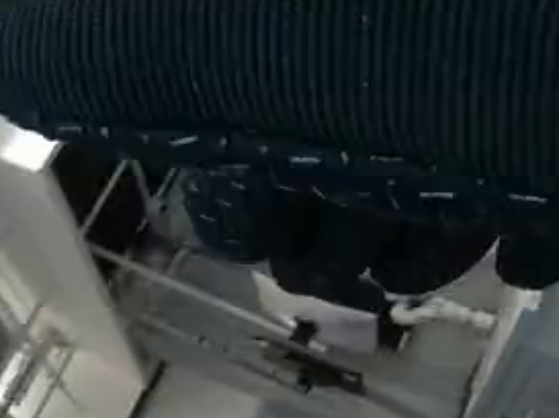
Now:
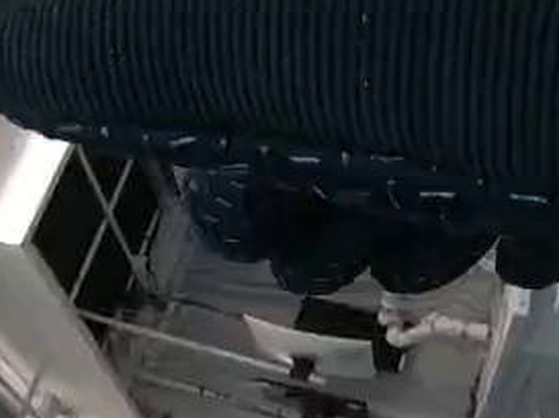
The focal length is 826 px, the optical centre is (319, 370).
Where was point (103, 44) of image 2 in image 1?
moved
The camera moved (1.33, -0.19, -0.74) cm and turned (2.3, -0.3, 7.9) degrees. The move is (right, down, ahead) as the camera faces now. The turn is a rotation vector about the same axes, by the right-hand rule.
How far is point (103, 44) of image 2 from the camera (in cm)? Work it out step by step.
Same point in image 1: it moved, so can't triangulate
Estimated depth ≈ 8.7 cm
